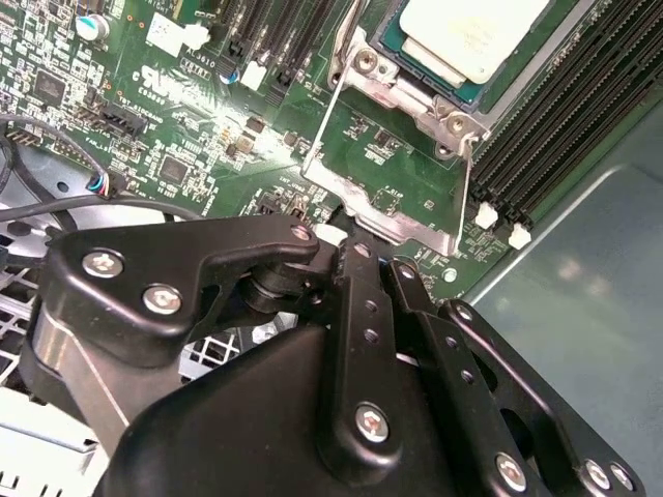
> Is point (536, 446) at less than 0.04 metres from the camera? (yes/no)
no
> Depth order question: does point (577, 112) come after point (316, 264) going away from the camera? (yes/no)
yes
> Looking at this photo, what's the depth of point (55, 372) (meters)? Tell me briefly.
Point (55, 372) sits about 0.071 metres away.
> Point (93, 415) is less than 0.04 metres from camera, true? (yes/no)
no
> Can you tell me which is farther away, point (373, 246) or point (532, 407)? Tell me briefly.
Point (373, 246), it's more distant.
